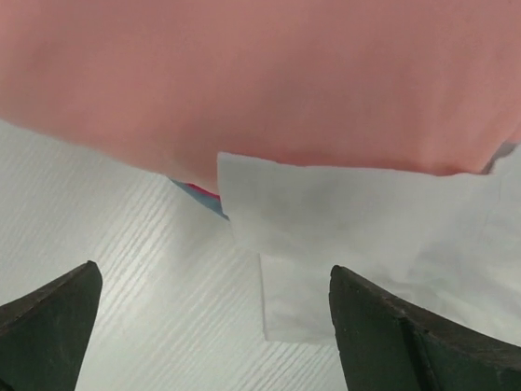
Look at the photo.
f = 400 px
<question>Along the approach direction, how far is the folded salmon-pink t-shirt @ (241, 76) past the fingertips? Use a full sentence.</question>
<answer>Moving straight along its axis, the tool tip reaches the level of the folded salmon-pink t-shirt @ (241, 76) after 63 mm.</answer>
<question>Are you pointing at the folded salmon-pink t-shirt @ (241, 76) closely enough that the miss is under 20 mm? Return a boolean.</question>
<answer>False</answer>
